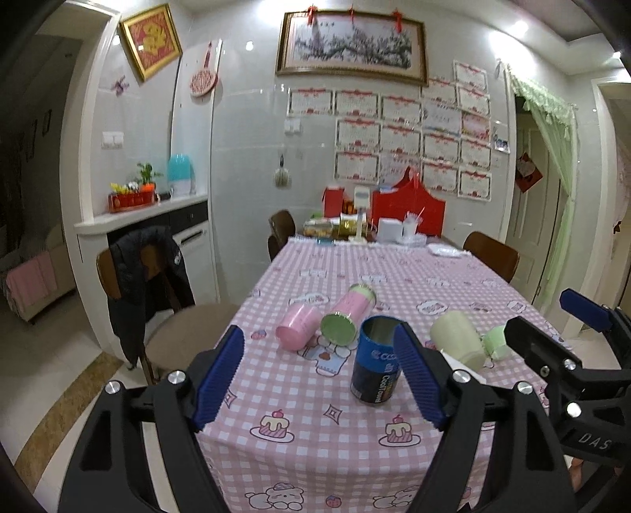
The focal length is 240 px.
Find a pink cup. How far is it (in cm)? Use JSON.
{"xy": [301, 321], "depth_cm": 39.3}
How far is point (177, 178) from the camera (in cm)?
132.2
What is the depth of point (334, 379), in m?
0.34
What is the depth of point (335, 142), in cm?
133.8
